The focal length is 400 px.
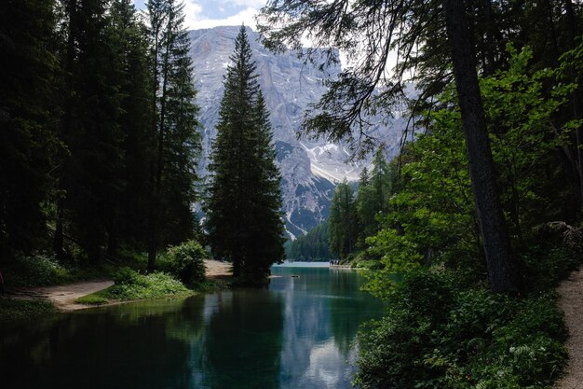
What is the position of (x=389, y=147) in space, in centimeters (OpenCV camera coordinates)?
(243, -115, 988)

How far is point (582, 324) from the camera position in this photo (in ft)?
22.3

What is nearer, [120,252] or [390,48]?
[390,48]

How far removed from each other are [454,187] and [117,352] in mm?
9537

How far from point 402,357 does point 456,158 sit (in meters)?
4.86

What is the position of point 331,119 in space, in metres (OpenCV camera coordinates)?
(0.98, -1.84, 9.89)

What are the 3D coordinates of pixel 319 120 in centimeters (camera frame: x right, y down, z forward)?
(70, -182, 992)

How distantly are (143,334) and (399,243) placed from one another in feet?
27.3

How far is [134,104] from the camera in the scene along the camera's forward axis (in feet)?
94.9

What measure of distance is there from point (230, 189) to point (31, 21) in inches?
803

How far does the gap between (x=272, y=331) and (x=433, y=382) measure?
27.5ft

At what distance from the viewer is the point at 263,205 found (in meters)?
33.4

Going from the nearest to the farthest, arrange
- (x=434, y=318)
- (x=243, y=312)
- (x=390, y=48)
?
1. (x=434, y=318)
2. (x=390, y=48)
3. (x=243, y=312)

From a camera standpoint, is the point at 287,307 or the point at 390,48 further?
the point at 287,307

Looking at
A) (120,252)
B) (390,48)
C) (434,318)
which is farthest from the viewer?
(120,252)

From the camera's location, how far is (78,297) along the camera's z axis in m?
17.2

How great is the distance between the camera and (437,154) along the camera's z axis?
1021cm

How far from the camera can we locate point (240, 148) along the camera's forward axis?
33.3 meters

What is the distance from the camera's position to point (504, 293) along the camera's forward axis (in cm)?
776

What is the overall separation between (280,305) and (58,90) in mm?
14766

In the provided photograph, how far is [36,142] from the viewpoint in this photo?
13828 millimetres

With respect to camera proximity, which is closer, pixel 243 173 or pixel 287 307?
pixel 287 307

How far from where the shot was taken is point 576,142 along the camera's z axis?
40.8 ft
